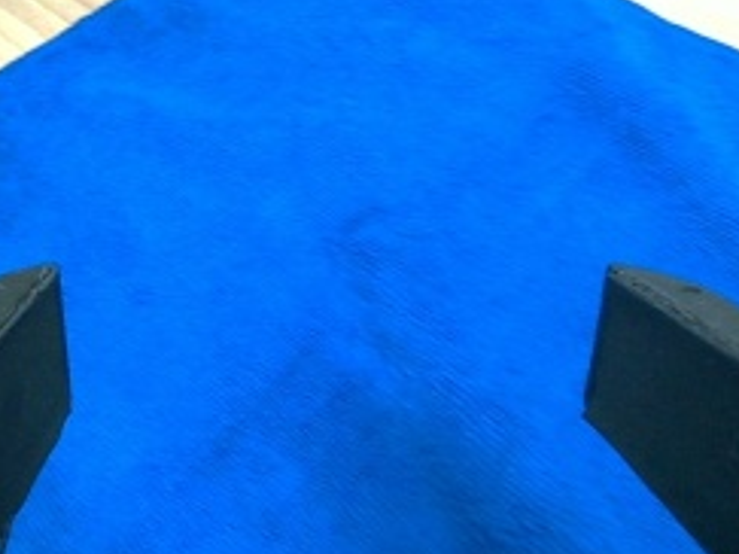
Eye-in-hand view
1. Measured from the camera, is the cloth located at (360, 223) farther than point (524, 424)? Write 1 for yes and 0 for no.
1
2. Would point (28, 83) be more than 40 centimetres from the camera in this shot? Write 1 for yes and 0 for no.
0
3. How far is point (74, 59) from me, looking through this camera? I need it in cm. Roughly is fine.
21 centimetres.
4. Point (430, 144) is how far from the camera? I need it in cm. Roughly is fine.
20 centimetres.
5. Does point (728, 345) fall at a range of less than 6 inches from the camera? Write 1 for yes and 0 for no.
1
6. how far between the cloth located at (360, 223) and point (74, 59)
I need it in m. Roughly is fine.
0.12 metres.
